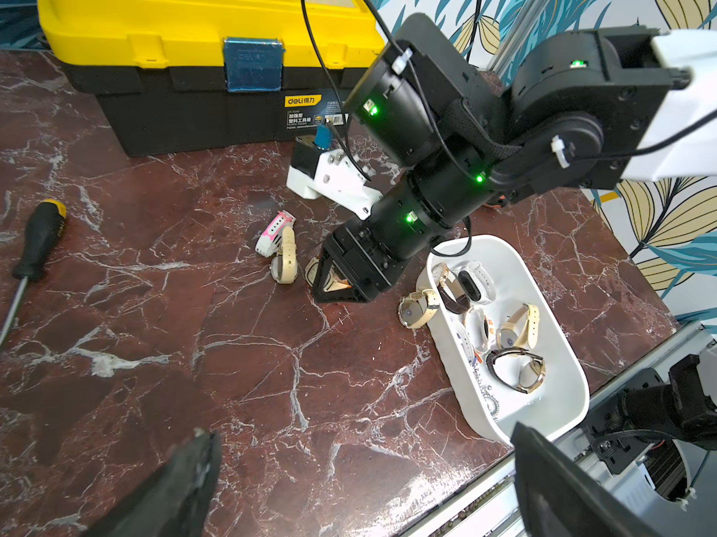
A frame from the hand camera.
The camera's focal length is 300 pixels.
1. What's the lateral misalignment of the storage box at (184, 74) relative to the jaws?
19.7 cm to the left.
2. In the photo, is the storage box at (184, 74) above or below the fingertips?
Above.
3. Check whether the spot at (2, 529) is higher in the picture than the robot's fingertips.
No.
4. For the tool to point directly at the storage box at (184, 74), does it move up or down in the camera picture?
Up.
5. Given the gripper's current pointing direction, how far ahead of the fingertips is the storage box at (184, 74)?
32.2 cm.
